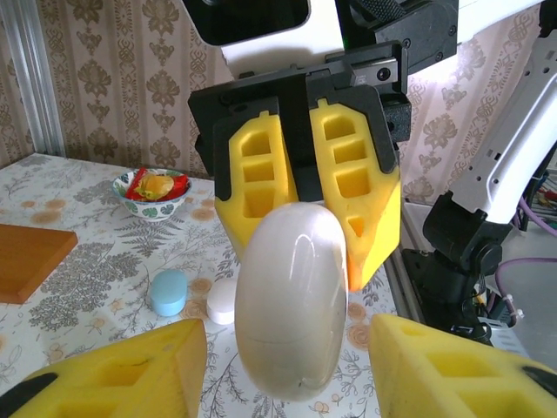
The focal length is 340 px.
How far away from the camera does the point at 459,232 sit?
395 mm

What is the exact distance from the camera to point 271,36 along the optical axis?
137 mm

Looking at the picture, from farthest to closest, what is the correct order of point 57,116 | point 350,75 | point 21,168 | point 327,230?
point 57,116, point 21,168, point 350,75, point 327,230

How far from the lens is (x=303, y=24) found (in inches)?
4.99

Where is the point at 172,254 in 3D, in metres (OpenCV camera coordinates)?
(-0.156, 0.065, 0.487)

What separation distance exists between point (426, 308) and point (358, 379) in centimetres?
15.5

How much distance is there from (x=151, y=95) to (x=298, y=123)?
636 mm

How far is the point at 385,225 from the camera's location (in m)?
0.10

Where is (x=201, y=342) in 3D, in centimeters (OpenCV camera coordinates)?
(-2.1, 3.4, 8.7)

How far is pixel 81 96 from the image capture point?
0.70m

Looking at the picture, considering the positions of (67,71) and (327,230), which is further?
(67,71)

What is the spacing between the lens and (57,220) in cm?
51.7

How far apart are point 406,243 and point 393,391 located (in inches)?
21.89

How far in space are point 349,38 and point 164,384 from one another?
213mm

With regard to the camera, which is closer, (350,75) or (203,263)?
(350,75)

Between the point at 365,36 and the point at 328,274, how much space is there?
0.557ft

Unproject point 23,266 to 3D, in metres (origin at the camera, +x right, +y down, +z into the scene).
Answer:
(-0.311, 0.068, 0.405)

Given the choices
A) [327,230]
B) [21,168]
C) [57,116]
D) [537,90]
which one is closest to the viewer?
[327,230]

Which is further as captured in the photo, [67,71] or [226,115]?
[67,71]

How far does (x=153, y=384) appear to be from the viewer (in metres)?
0.06

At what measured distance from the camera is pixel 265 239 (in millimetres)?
84

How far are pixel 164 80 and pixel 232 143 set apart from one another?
0.63 meters

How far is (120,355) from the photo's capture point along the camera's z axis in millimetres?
70
